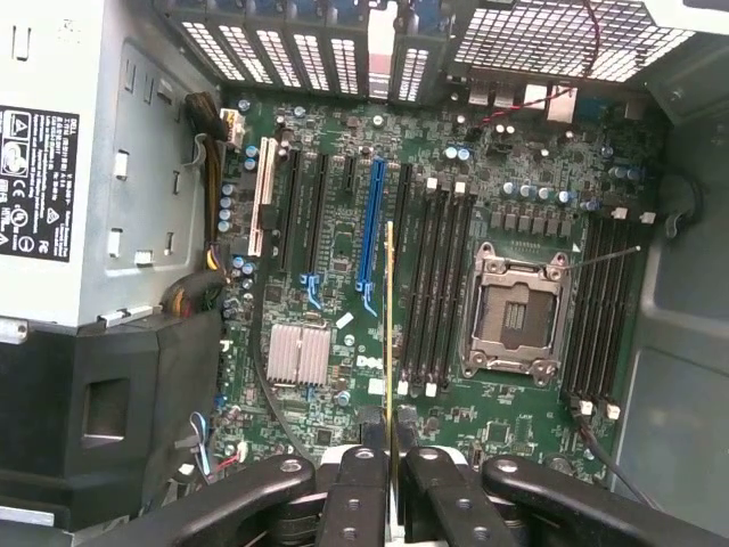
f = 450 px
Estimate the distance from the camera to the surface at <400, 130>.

0.334 metres

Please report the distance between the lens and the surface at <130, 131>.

0.223 metres

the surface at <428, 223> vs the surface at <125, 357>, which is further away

the surface at <428, 223>

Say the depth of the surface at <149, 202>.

0.253 metres

